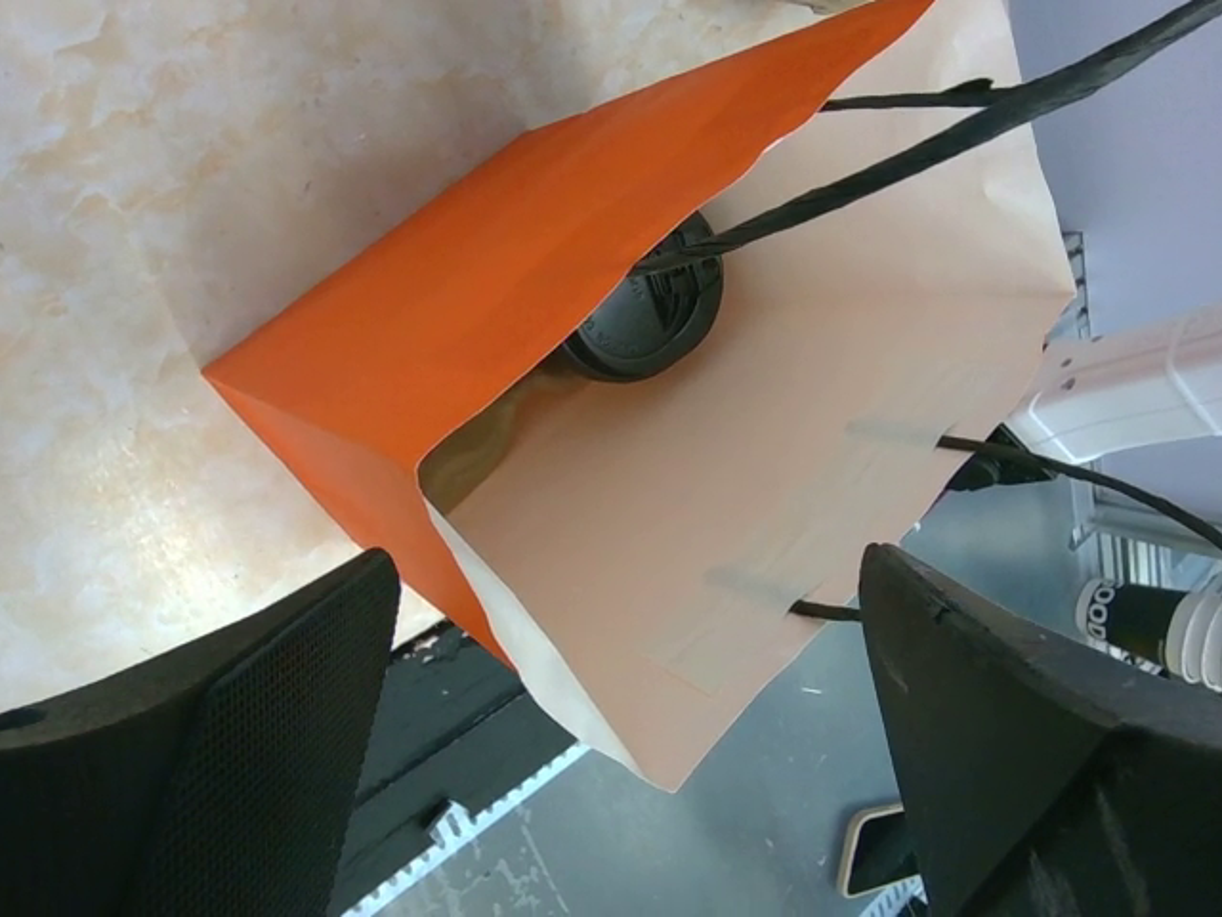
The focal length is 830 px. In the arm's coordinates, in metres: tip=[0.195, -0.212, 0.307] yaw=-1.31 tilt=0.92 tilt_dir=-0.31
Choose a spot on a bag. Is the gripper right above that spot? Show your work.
Bag: at (684, 497)
Going straight down, the gripper lands at: (269, 430)
Offset right in the image: about 0.109 m
Offset up in the image: about -0.017 m
Image right, in the arm's axes = (cos(yaw), sin(yaw)) = (cos(-1.31), sin(-1.31)) = (0.258, -0.966)
Image up, in the arm's axes = (-sin(yaw), cos(yaw)) = (0.966, 0.258)
Move = offset right * image right + offset up * image up = 0.109 * (0.258, -0.966) + (-0.017) * (0.966, 0.258) = (0.012, -0.110) m
Target = tip + move = (0.195, -0.212) + (0.012, -0.110) = (0.207, -0.322) m
Length of the move = sqrt(0.012^2 + (-0.110)^2) = 0.111 m
Lined up (within 0.02 m)? 0.111 >= 0.02, so no
